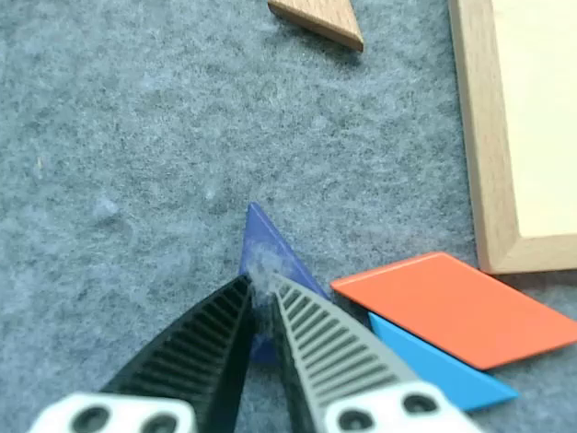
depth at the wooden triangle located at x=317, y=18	12.6 cm
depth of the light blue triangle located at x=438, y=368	11.8 cm
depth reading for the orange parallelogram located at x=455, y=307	11.8 cm
